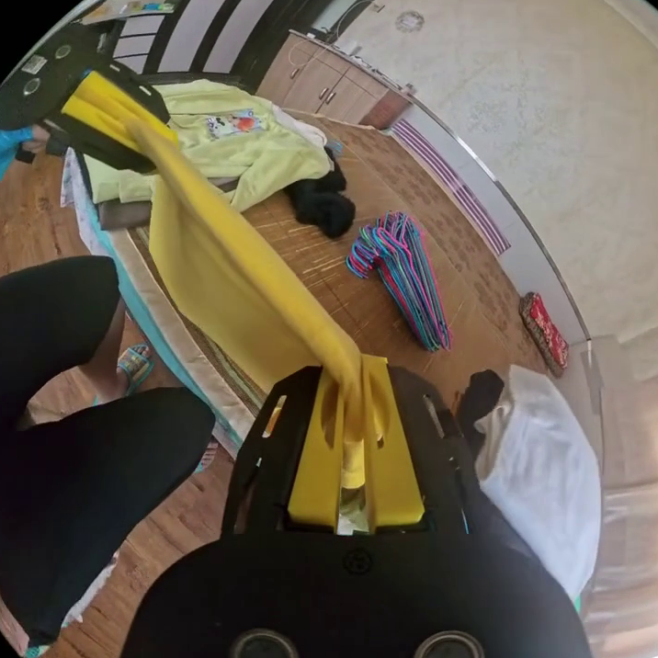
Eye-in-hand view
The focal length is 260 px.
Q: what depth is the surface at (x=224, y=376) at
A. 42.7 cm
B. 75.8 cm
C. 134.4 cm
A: A
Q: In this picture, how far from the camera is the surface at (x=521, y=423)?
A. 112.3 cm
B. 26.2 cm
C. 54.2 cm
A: B
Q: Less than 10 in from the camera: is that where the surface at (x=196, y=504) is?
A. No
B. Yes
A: A
